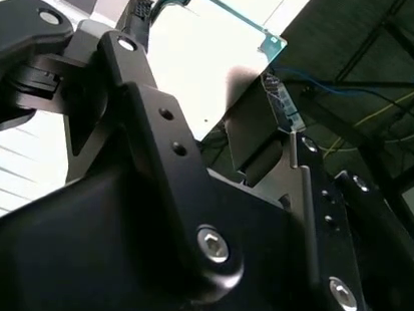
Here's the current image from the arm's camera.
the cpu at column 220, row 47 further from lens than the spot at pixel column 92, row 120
Yep.
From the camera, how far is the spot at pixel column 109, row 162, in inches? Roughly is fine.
4 inches.
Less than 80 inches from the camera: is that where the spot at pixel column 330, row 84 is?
Yep.
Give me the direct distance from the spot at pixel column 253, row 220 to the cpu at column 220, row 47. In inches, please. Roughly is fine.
3 inches.
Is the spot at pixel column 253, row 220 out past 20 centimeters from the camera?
Nope.
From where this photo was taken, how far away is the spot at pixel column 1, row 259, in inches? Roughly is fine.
2 inches.
